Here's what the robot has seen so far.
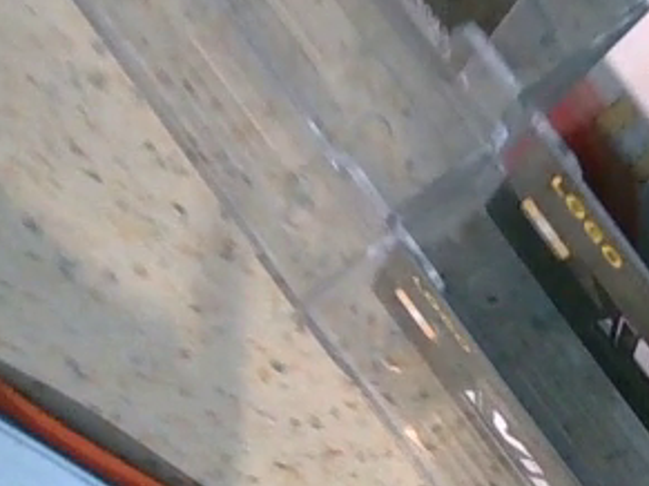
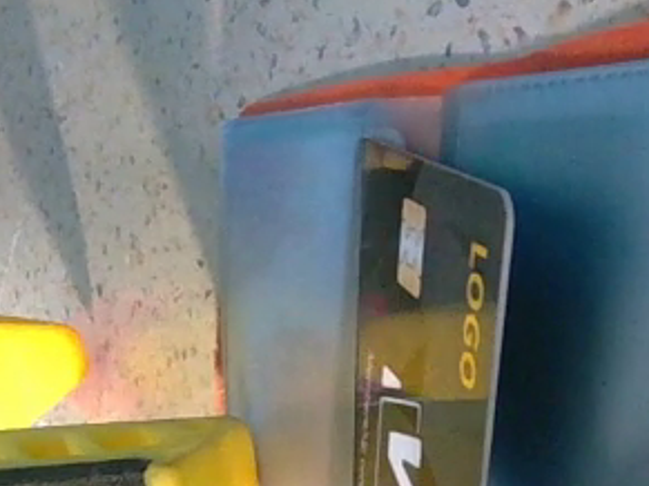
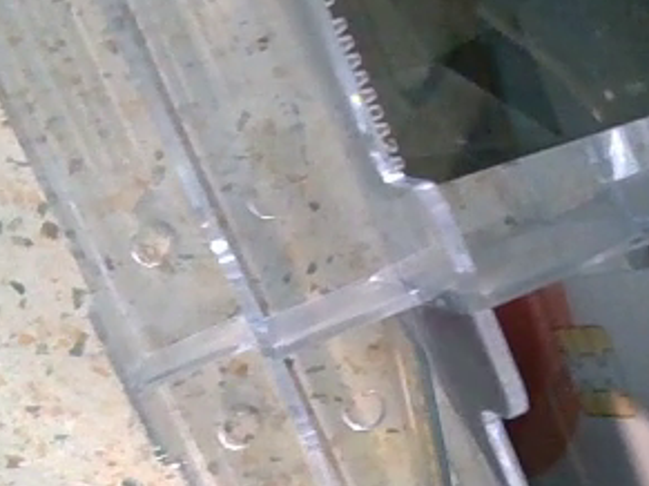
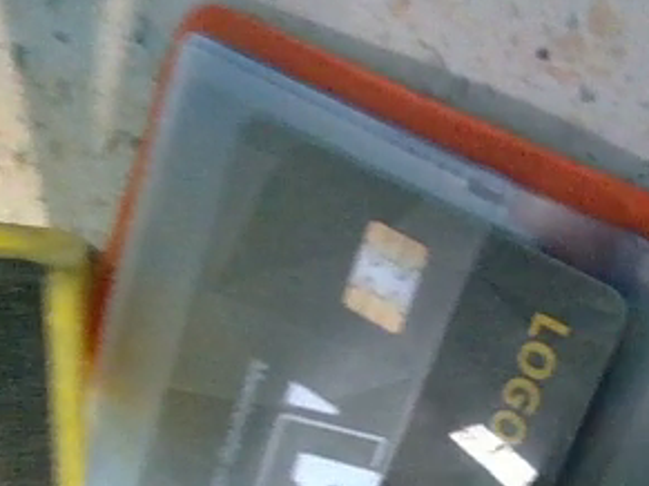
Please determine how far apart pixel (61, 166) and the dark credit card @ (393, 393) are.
Roughly 7.2 centimeters.
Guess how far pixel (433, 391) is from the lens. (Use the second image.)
Roughly 10.2 centimeters.
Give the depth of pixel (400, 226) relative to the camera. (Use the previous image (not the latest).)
Roughly 16.0 centimeters.
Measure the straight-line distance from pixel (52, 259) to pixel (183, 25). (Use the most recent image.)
Roughly 4.0 centimeters.
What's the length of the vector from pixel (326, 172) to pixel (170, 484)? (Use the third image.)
Roughly 6.5 centimeters.
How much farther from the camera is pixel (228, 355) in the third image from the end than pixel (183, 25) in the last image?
4.6 centimeters.
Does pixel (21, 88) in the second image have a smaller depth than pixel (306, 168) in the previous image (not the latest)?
No.
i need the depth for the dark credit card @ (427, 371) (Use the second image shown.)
Roughly 10.4 centimeters.
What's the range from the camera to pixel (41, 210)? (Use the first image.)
Roughly 20.6 centimeters.
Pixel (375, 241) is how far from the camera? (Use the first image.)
Roughly 19.2 centimeters.
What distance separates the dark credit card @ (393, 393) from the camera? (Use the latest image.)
Roughly 10.3 centimeters.
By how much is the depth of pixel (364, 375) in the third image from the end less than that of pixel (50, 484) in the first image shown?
6.9 centimeters.
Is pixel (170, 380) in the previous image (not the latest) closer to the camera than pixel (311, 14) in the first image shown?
Yes.
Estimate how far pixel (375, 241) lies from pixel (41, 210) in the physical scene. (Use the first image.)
Roughly 7.5 centimeters.
